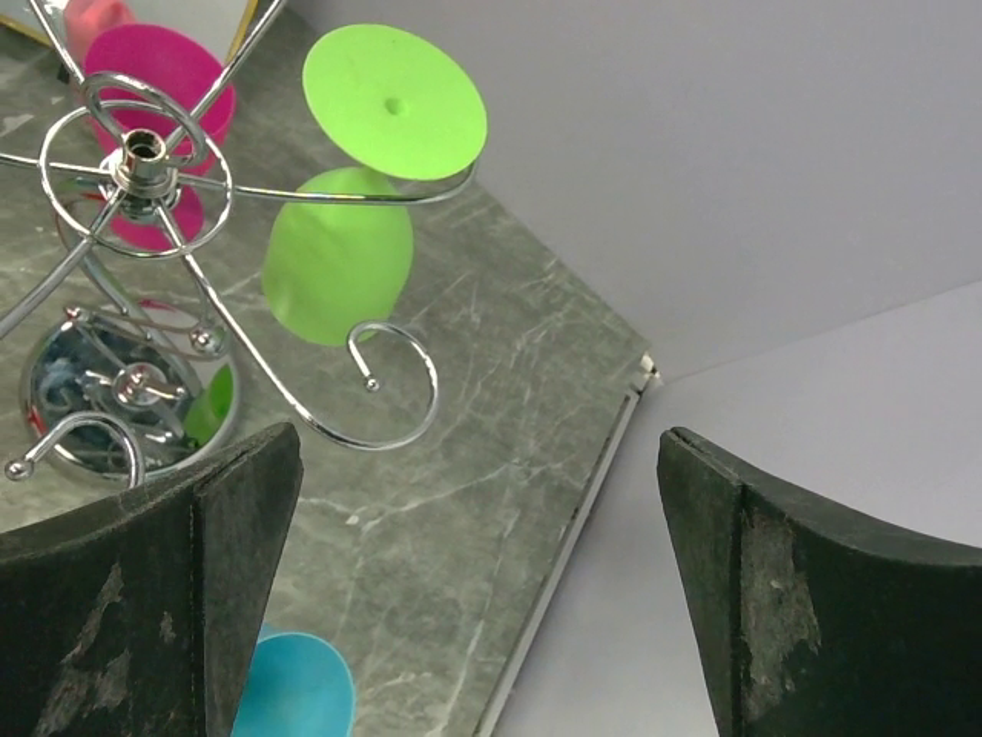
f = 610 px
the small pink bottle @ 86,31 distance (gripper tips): 435mm
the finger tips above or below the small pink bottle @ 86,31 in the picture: below
